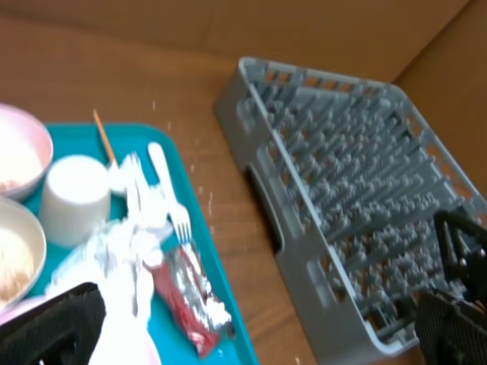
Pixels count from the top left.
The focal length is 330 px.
In this shot, the vertical image direction of the cup with respect to the teal tray located at (75, 137) is down.
For it to be horizontally centred in the picture, the teal tray located at (75, 137) would have to travel to the right.
In image coordinates, the gripper lies on the following side of the cup: right.
